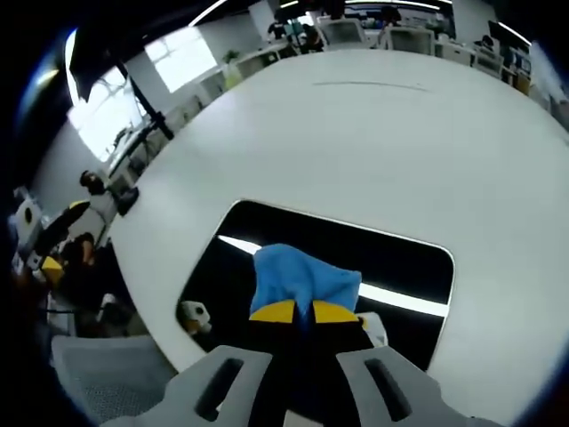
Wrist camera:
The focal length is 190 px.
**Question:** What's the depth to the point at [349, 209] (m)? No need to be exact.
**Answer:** I'd estimate 0.17 metres.

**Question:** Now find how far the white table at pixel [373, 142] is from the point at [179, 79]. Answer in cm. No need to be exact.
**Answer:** I get 530 centimetres.

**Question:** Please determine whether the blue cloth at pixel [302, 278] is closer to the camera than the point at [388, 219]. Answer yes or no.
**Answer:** yes

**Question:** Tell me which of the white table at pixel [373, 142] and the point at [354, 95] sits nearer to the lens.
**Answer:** The nearer one is the white table at pixel [373, 142].

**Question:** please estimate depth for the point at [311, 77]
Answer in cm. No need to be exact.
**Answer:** Estimated at 43 centimetres.

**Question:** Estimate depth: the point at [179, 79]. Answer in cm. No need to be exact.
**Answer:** 307 centimetres.

